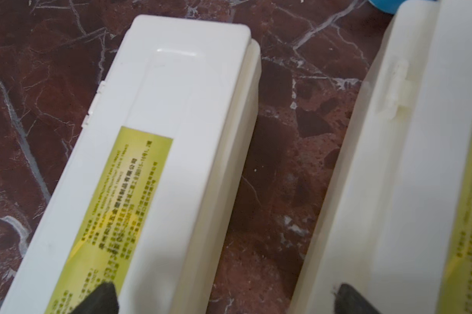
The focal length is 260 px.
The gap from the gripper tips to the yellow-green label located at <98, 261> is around 2.3 inches.
